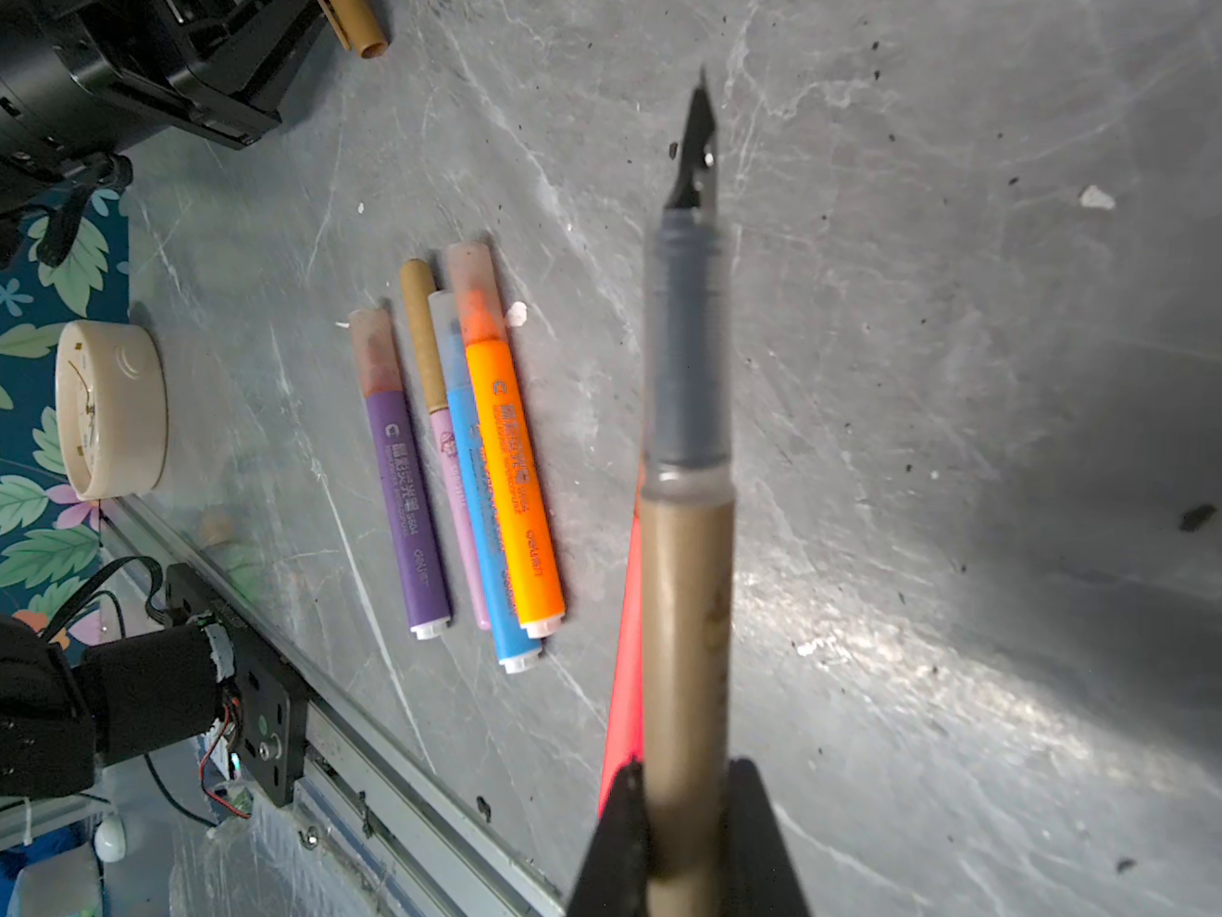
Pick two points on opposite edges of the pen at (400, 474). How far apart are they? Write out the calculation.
Real size ≈ 13.4 cm
Opposite edges: (367, 309), (433, 637)
Apparent size = √((433 - 367)² + (637 - 309)²) = 335 px
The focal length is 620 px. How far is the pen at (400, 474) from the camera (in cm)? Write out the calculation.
Distance from the camera = focal length × real size / apparent size = 620 × 13.4 / 335 = 24.8 cm
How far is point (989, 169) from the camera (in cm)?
13.5
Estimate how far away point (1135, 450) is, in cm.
12.2
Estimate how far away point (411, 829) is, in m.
0.28
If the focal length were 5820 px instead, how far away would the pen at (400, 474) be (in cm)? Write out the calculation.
Distance from the camera = focal length × real size / apparent size = 5820 × 13.4 / 335 = 232.8 cm
